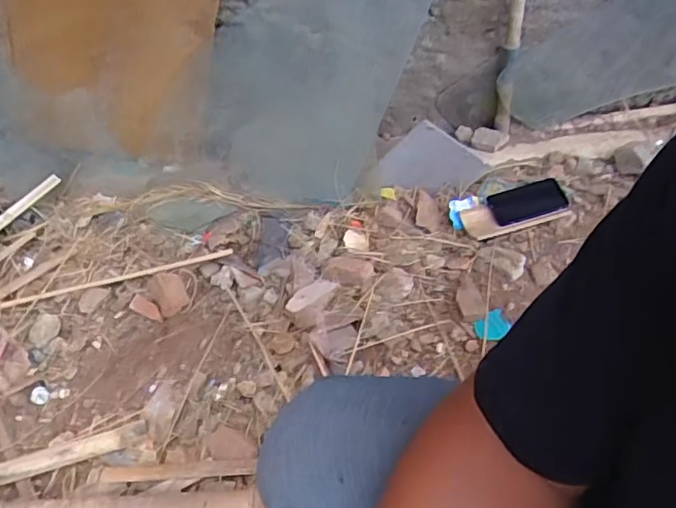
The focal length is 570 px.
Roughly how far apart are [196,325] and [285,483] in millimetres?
658

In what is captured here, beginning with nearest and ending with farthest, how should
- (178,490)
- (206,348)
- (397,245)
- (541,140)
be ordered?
(178,490), (206,348), (397,245), (541,140)

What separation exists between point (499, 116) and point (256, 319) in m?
0.638

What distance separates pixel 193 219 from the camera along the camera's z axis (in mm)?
1160

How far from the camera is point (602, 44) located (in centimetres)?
103.7

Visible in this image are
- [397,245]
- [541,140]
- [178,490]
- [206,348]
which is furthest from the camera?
[541,140]

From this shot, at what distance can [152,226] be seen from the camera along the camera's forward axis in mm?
1132

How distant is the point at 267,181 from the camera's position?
126.1cm

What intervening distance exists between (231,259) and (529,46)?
70.2cm

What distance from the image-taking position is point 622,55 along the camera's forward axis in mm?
1058

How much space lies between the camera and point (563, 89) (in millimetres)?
1098

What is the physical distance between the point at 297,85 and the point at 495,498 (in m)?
0.904

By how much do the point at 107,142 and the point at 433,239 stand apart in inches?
27.75

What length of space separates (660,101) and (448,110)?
0.432 meters

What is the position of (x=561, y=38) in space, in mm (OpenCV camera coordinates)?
(394, -380, 1005)

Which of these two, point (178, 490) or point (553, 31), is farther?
point (553, 31)

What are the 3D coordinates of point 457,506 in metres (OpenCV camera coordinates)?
(0.071, 0.152, 0.342)

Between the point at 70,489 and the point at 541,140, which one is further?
the point at 541,140

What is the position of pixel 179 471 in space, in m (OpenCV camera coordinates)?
(-0.225, 0.309, 0.809)

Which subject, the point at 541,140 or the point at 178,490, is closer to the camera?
the point at 178,490

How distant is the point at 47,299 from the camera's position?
1047 mm

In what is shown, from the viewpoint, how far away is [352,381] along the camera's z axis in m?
0.481

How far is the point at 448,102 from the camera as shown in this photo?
117.8cm
